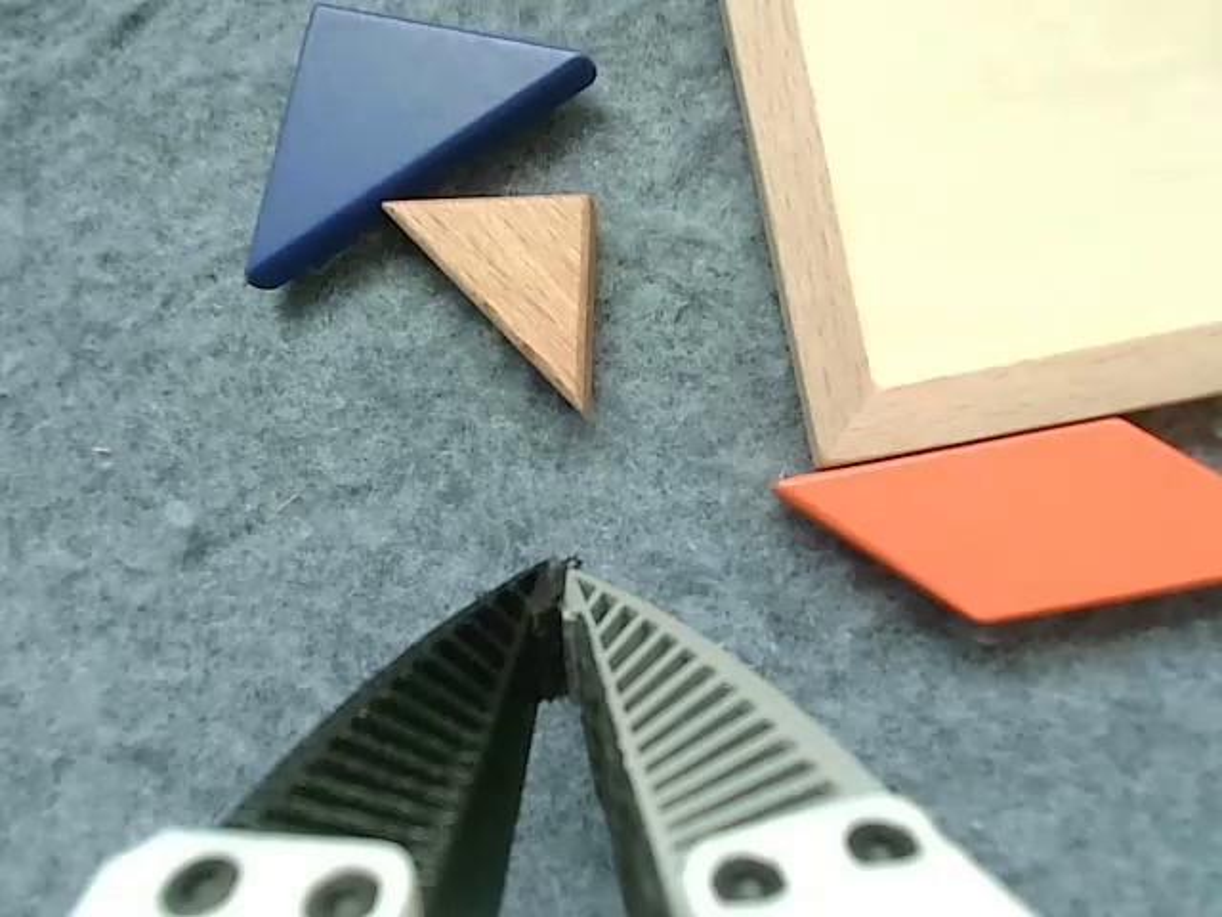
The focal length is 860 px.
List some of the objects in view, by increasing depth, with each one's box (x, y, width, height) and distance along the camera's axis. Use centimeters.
1. orange parallelogram block: [775, 418, 447, 205]; 11.8 cm
2. wooden framed tray: [724, 0, 498, 464]; 12.8 cm
3. wooden triangle block: [382, 195, 212, 220]; 13.3 cm
4. blue triangle block: [246, 4, 350, 284]; 13.7 cm

